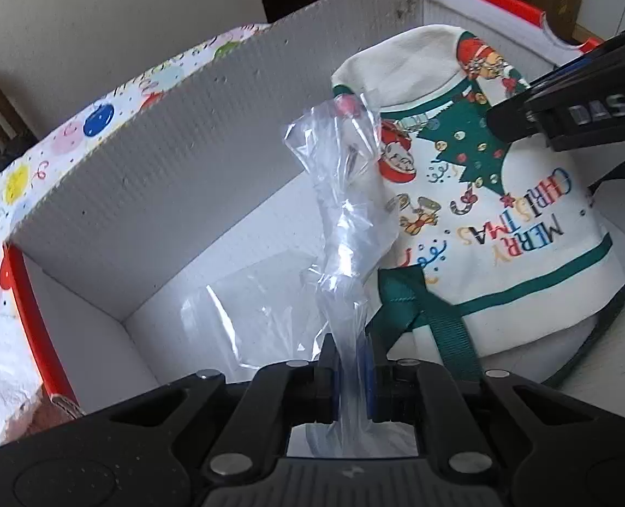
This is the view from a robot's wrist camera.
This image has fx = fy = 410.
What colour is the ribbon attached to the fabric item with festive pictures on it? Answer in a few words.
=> Dark green
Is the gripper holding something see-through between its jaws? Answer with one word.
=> Yes
Can you tell how far the spot at pixel (x=38, y=151) is from the camera?
=> 340 mm
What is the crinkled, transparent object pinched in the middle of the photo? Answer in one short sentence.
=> It is a piece of clear plastic packaging.
